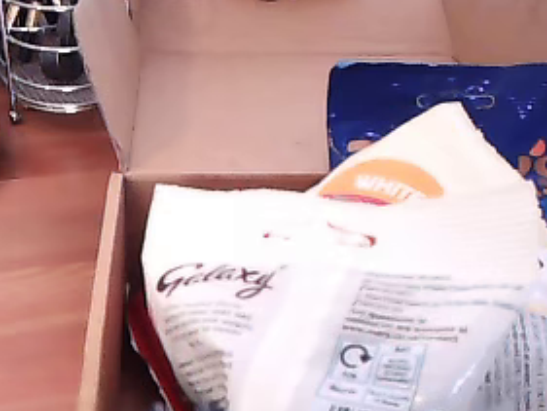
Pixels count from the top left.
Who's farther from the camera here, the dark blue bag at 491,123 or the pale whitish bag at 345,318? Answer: the dark blue bag
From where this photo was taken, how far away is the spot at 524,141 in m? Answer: 0.370 m
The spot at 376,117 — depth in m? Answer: 0.371 m
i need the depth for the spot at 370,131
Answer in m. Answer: 0.370 m
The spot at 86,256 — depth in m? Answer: 0.423 m
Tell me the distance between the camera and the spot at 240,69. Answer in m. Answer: 0.501 m
